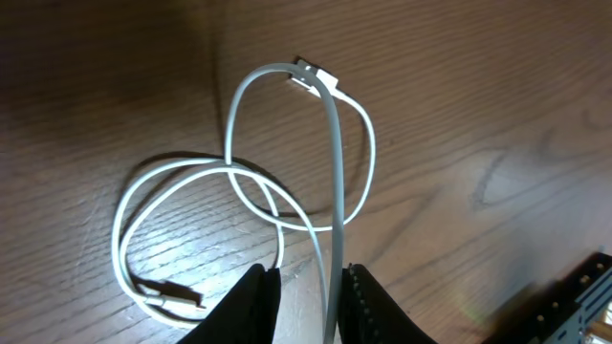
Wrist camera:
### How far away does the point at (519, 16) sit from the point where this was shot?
The point at (519, 16) sits about 24.7 centimeters away.

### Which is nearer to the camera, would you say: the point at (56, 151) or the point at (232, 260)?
The point at (56, 151) is in front.

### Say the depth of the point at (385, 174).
The point at (385, 174) sits about 21.6 centimeters away.

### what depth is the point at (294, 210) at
The depth is 19.0 centimeters.

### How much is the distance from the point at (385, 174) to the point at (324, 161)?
It's about 5.0 centimeters.

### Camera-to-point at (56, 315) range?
I'd say 14.4 centimeters.

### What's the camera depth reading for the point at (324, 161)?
The point at (324, 161) sits about 19.3 centimeters away.

